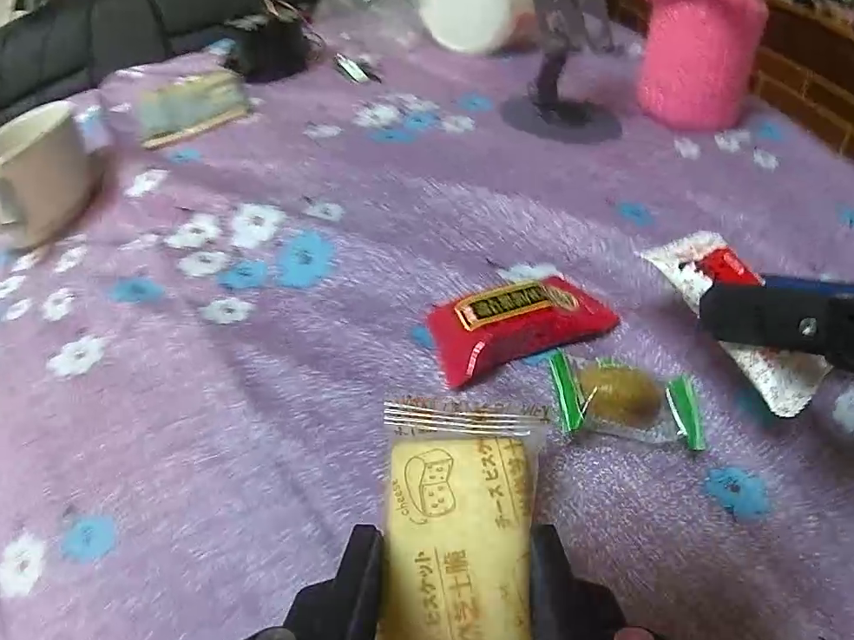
**Does the red packet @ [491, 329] appear to the left or to the right of the white mug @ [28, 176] in the frame?
A: right B: left**
A: right

**Direction check: does moving the pink knitted container @ [708, 23] to the white mug mean going left or right in the image?
A: right B: left**
B: left

**From this view, does the red packet appear narrower than 50 millimetres?
A: No B: Yes**
B: Yes

**Looking from the red packet in the image, is the pink knitted container @ [708, 23] up or down?
A: down B: up**
B: up

